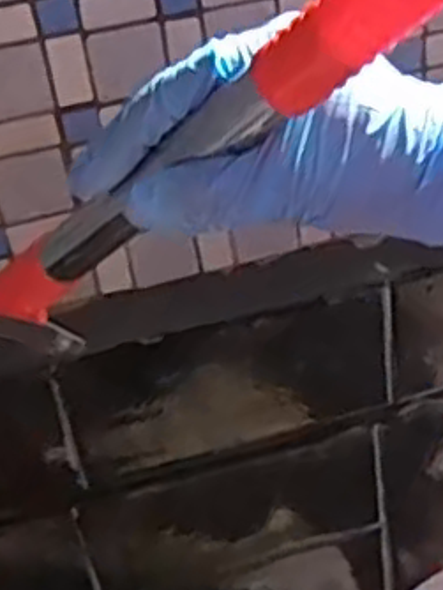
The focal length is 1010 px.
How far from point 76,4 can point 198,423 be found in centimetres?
27.4

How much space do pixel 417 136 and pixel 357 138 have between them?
0.067ft

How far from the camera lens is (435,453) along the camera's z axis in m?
1.05

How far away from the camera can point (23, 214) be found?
0.56m

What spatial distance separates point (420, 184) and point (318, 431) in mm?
369

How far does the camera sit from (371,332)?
624 millimetres

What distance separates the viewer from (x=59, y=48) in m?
0.51

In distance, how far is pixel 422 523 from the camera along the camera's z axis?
3.436 ft

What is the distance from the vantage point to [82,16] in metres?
0.50

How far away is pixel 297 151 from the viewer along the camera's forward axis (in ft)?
1.05

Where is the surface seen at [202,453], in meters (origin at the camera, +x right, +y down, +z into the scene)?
(-0.012, 0.100, 0.654)

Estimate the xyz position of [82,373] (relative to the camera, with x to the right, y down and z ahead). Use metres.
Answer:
(-0.080, 0.045, 0.594)

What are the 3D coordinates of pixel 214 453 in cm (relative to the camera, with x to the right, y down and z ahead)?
(-0.4, 10.1, 66.3)

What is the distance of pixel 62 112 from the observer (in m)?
0.53

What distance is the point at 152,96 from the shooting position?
33.6 cm

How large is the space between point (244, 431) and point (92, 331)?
133 mm
